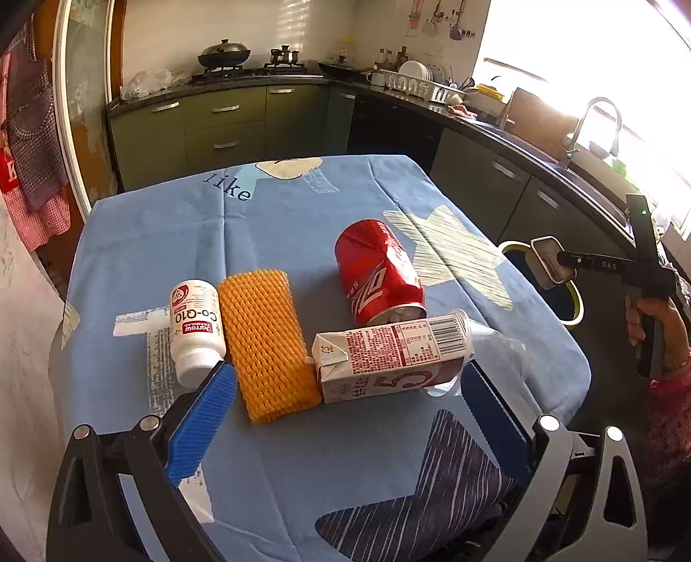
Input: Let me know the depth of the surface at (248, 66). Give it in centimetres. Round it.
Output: 137 cm from the camera.
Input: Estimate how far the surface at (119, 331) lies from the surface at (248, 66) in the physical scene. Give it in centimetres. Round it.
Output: Somewhere around 194 cm.
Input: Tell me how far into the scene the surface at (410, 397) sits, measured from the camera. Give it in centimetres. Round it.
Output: Somewhere near 22 cm.
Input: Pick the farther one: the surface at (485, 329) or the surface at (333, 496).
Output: Probably the surface at (485, 329).
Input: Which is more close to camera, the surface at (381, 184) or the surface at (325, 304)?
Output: Looks like the surface at (325, 304).
